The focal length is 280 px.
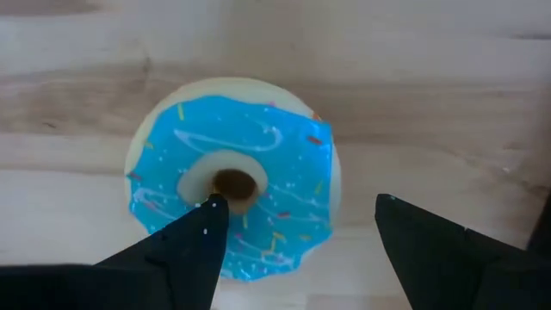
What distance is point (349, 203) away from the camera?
0.131 metres

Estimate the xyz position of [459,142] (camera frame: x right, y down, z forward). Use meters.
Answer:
(0.079, -0.006, 0.119)

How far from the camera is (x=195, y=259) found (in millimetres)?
74

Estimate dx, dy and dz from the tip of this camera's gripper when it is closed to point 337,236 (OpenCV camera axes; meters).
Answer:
(0.020, 0.021, 0.029)

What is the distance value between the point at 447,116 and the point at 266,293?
0.125 meters

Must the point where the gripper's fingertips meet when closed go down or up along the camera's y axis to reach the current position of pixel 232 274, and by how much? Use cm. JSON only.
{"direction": "down", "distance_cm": 2.8}

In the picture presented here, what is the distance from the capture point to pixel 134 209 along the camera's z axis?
0.332 feet

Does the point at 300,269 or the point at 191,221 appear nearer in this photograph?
the point at 191,221

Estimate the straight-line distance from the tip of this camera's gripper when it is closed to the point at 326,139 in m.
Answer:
0.031

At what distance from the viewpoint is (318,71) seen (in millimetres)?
110

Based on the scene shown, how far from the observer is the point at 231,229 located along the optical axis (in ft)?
0.344

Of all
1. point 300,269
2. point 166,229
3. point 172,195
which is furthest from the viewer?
point 300,269

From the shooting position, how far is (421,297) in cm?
7.9

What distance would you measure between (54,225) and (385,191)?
163 mm

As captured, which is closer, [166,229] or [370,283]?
[166,229]

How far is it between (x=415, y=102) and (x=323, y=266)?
0.299 ft

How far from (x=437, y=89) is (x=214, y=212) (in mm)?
98

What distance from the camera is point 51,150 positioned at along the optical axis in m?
0.125

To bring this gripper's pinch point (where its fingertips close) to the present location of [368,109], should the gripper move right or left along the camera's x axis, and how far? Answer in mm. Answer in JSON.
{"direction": "right", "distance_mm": 28}

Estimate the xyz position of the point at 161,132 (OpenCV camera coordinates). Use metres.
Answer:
(-0.038, -0.008, 0.092)

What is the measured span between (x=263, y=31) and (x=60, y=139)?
3.95 inches

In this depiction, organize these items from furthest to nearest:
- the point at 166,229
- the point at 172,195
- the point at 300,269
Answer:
the point at 300,269 > the point at 172,195 > the point at 166,229

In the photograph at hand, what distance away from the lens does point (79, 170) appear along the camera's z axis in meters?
0.128

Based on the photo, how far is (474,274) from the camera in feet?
0.197

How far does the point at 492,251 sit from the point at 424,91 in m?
0.070

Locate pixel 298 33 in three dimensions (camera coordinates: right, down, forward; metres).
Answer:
(0.008, -0.047, 0.105)

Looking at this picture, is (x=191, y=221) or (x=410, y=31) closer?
(x=191, y=221)
